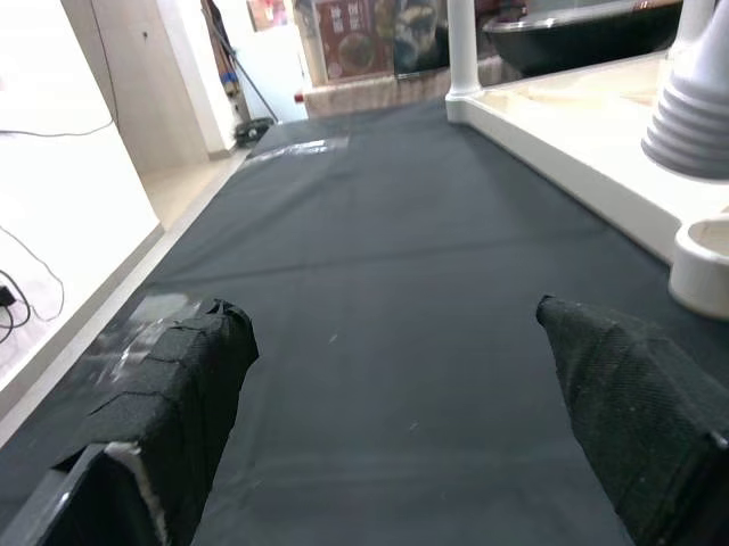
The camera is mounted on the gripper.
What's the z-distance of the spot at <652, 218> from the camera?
Looking through the camera, the spot at <652, 218> is about 30.8 centimeters away.

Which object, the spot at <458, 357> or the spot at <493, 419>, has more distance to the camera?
Of the spot at <458, 357> and the spot at <493, 419>, the camera is farther from the spot at <458, 357>.

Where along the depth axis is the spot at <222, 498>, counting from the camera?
The camera's distance to the spot at <222, 498> comes out to 21.2 centimeters.

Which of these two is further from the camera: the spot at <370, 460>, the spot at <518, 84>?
In this photo, of the spot at <370, 460> and the spot at <518, 84>, the more distant one is the spot at <518, 84>.

